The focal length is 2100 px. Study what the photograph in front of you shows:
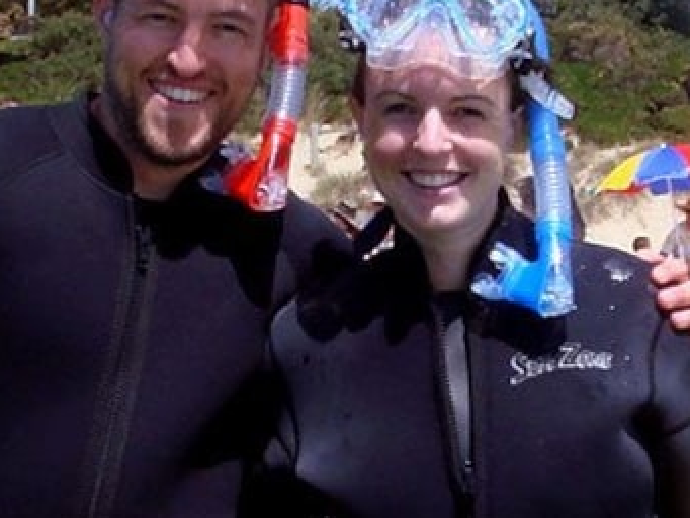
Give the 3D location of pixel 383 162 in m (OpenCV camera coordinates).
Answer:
(0.05, -0.14, 2.96)

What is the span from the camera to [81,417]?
3.07 m

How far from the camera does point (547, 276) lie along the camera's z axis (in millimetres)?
2954

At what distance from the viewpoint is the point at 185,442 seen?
310 cm

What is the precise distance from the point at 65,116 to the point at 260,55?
34cm

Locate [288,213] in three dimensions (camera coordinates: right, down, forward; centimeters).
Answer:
(-9, -7, 328)

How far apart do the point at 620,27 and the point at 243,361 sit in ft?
78.7

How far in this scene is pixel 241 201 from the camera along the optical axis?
3.15 meters

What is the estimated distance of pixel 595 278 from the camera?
307 cm

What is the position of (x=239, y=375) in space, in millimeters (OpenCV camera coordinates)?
(-158, 175, 3138)

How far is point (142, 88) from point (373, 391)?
0.55 metres

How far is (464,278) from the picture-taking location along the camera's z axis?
306 centimetres

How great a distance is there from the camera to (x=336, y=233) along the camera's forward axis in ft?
10.9

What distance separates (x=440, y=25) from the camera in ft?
9.67

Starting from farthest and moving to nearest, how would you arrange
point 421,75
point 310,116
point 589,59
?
point 589,59 > point 310,116 > point 421,75

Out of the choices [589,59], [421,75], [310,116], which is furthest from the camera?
[589,59]

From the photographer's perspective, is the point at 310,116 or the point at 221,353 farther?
the point at 310,116

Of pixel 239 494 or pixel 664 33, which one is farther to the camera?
pixel 664 33

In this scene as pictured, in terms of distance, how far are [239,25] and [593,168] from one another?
655 inches

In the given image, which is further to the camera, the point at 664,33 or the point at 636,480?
the point at 664,33

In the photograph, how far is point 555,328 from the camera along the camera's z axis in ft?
9.86

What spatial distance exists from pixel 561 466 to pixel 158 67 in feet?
2.66

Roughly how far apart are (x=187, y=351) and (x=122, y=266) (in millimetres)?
159
